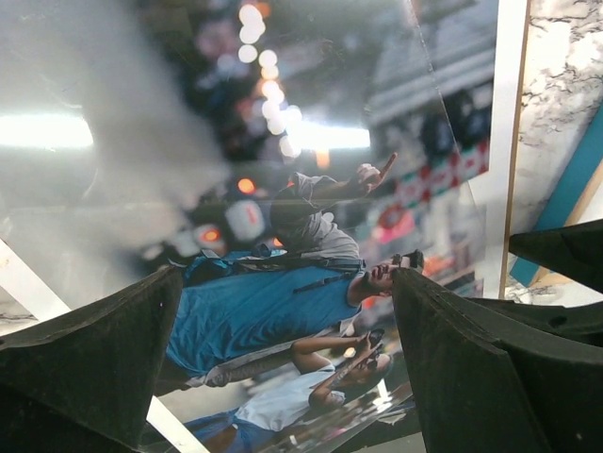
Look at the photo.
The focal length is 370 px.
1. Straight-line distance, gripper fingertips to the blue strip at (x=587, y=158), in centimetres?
Around 25.2 cm to the blue strip at (x=587, y=158).
